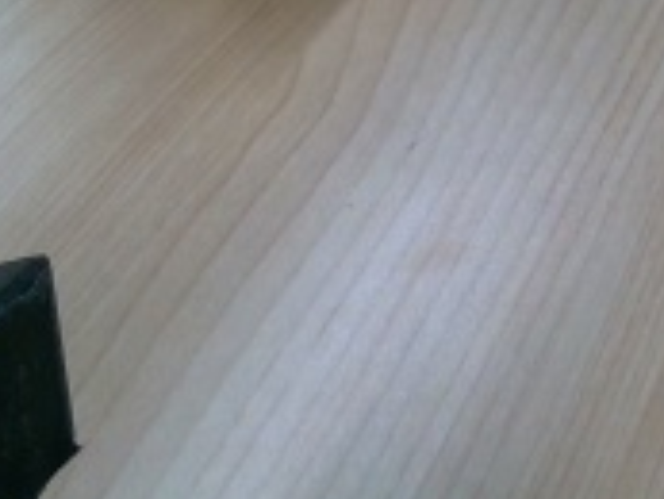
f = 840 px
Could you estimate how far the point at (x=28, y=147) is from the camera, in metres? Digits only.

0.196

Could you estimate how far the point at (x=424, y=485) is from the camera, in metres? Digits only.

0.150

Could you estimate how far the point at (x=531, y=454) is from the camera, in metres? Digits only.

0.150

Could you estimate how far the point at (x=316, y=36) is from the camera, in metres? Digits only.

0.202

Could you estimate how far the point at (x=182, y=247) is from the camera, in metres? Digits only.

0.179

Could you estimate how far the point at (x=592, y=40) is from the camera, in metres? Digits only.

0.193

